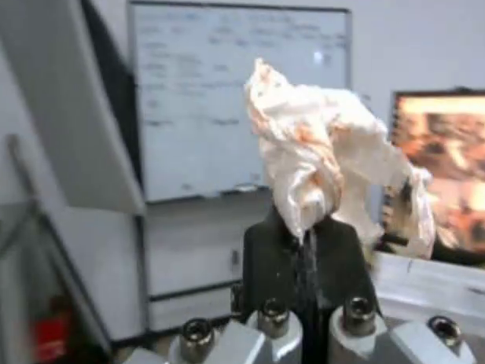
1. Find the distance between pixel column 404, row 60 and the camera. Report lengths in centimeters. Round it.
315cm
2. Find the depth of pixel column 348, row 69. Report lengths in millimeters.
3076mm
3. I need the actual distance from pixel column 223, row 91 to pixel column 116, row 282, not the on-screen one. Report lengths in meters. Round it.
1.29m
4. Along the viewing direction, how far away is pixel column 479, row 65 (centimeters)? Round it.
329cm
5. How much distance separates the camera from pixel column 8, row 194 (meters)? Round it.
2.35m
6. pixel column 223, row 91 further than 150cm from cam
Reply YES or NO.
YES
